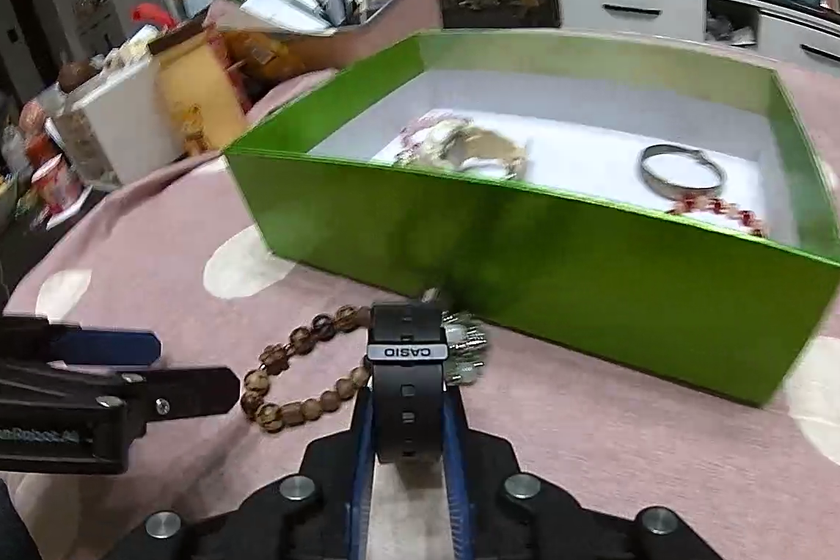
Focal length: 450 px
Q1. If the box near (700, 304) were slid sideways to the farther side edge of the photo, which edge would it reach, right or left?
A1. left

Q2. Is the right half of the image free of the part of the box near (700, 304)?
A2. no

